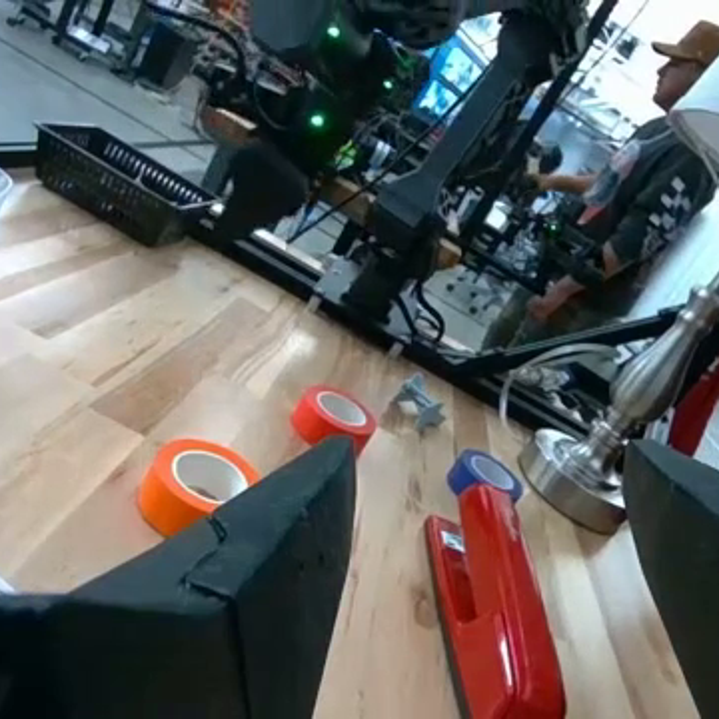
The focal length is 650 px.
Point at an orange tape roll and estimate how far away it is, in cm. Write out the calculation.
Pixel: (200, 472)
Edges: (142, 511), (230, 449)
Size in pixels = √((230 − 142)² + (511 − 449)²) = 108 px
True size ≈ 5.9 cm
Depth = focal length × true size / size in pixels = 650 × 5.9 / 108 = 35.5 cm
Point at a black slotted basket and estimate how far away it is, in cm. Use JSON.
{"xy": [90, 166], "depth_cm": 60.5}
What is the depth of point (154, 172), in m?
0.704
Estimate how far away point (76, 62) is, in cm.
422.7
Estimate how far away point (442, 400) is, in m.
0.729
